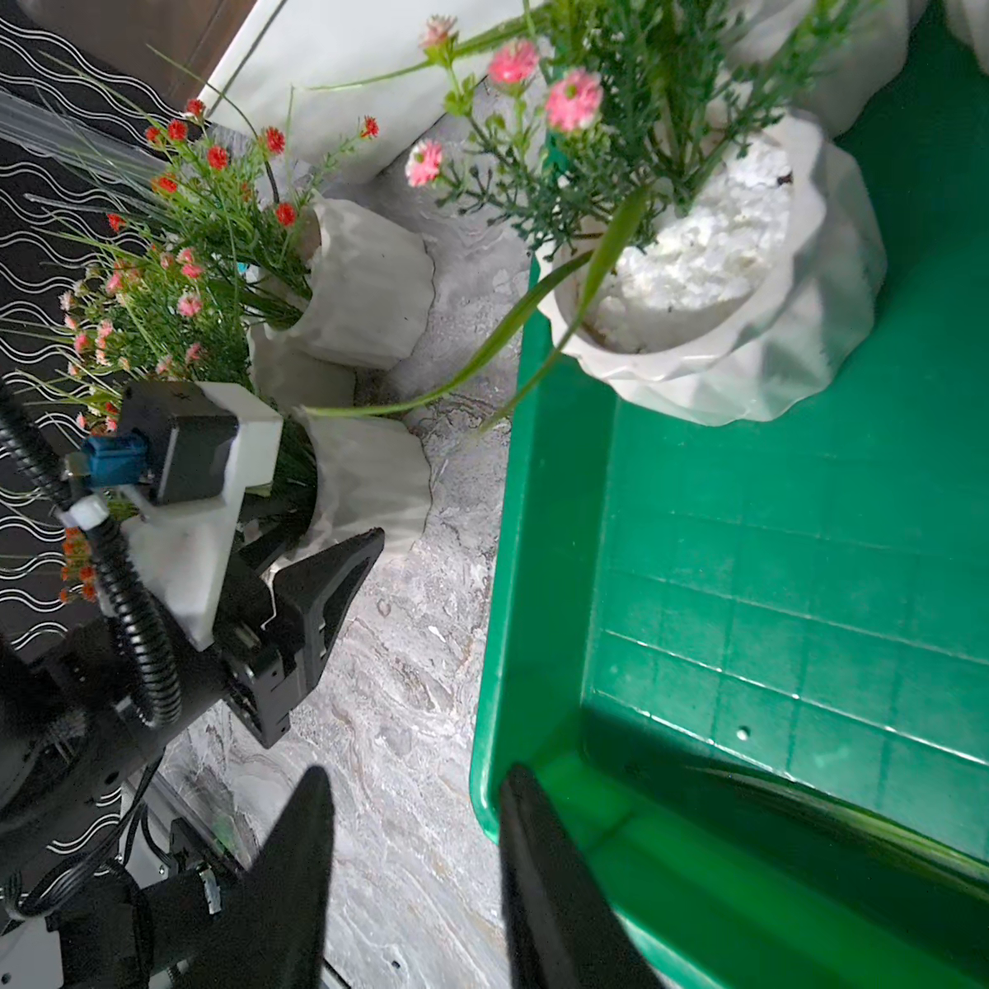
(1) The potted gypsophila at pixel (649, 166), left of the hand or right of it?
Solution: right
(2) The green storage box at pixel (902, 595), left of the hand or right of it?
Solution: right
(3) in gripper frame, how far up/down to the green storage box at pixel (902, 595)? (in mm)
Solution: 22 millimetres down
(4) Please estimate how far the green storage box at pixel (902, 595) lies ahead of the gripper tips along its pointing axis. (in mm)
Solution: 85 millimetres
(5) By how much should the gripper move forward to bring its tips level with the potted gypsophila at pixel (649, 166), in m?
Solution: 0.101 metres
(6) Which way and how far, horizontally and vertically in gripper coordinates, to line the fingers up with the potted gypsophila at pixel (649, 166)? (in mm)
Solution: 58 millimetres right and 93 millimetres up
